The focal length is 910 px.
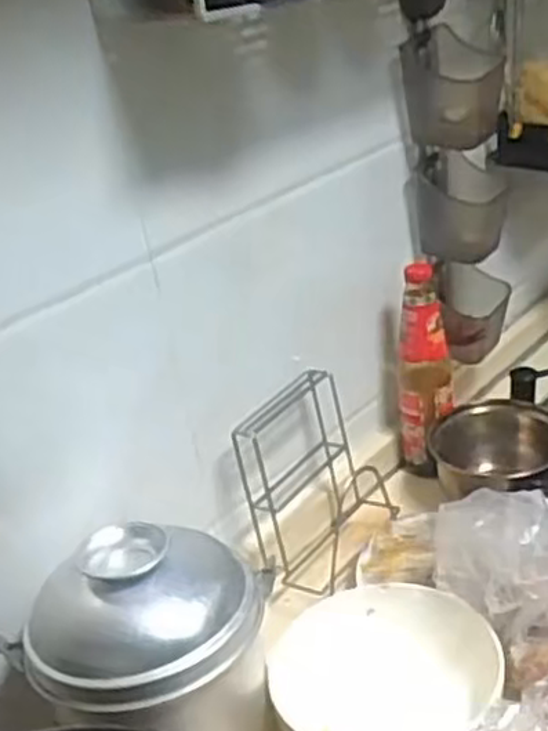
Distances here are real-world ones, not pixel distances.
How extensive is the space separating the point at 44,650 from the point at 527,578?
408 millimetres

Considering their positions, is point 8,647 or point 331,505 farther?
point 331,505

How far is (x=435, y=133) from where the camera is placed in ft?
3.495

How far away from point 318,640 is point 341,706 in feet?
0.218

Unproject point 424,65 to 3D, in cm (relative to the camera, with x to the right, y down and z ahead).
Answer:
(17.4, -34.0, 105.8)

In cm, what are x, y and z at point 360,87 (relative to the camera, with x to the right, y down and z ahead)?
(9.8, -30.5, 103.0)

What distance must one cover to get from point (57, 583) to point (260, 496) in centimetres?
29.4

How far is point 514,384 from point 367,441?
8.05 inches

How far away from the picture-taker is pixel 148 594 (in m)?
0.712

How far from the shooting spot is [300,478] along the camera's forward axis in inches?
41.98

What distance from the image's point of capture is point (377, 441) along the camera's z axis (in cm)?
119.0

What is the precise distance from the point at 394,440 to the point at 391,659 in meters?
0.400

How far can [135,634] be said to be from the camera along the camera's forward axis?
700mm

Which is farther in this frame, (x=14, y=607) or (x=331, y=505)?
(x=331, y=505)

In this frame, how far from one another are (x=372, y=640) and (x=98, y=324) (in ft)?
1.293

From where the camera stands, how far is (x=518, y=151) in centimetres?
123.0

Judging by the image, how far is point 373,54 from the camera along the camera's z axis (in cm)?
103.9

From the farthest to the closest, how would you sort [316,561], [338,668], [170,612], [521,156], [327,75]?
[521,156]
[316,561]
[327,75]
[338,668]
[170,612]

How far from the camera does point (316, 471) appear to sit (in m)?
1.063

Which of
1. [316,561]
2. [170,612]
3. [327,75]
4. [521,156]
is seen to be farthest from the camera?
[521,156]

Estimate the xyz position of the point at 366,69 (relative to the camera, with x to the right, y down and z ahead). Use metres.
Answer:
(0.104, -0.325, 1.031)

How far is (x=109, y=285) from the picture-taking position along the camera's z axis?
844mm
